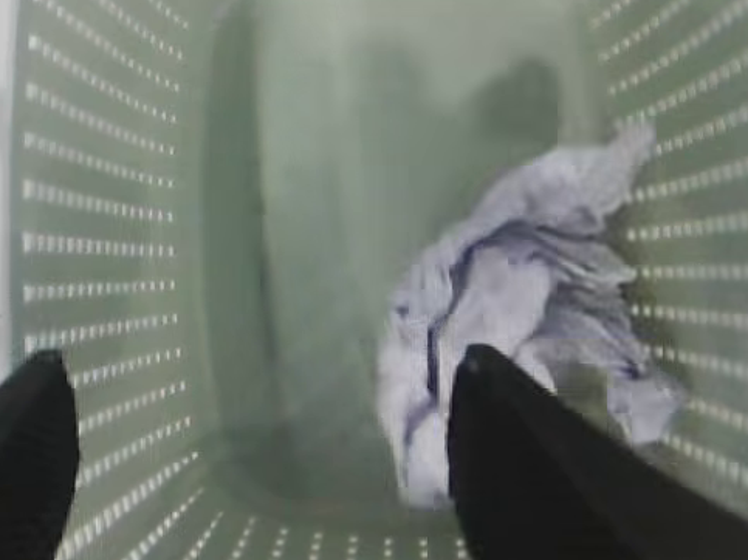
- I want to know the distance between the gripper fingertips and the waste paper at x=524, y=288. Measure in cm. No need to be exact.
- 11 centimetres
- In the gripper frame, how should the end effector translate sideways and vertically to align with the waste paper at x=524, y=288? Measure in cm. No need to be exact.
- right by 7 centimetres, down by 3 centimetres
